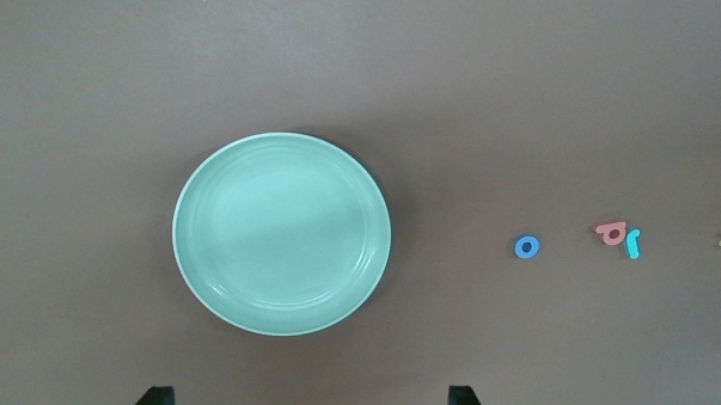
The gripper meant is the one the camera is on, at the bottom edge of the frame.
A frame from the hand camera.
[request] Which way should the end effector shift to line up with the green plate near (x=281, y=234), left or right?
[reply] left
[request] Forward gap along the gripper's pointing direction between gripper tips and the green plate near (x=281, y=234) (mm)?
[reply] 281
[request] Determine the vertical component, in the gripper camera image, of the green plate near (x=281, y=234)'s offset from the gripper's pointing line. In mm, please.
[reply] up: 25
